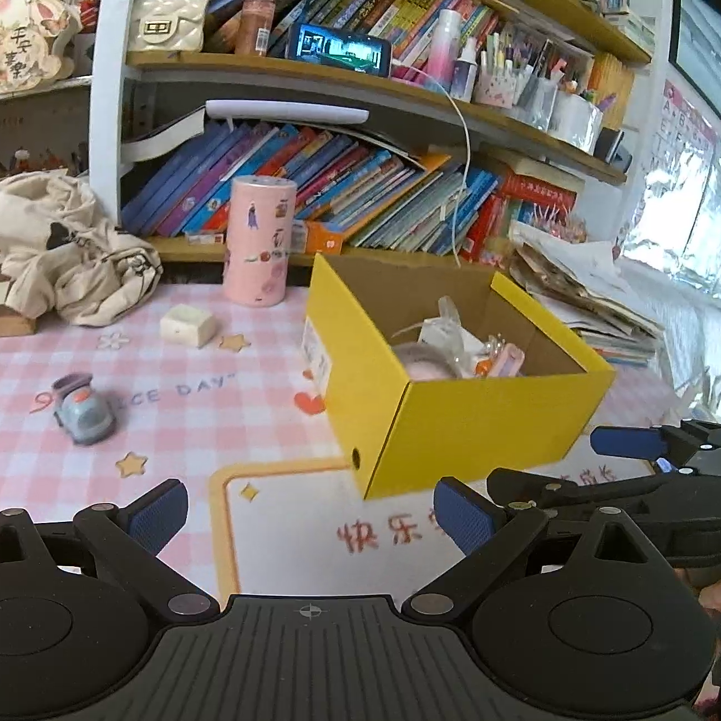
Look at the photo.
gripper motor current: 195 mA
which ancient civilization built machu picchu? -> the inca
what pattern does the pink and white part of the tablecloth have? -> it has a gingham check pattern.
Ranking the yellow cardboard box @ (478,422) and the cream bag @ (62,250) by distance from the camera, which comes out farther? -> The cream bag
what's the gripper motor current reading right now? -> 195 mA
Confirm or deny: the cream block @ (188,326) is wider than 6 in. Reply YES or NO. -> NO
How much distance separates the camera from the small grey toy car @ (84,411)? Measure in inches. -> Approx. 11.5 in
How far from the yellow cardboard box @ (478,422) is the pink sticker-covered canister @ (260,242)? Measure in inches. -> Approx. 13.1 in
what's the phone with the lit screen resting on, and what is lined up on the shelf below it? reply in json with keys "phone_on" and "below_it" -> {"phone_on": "the upper shelf", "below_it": "books"}
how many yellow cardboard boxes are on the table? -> there's one yellow cardboard box on the table.
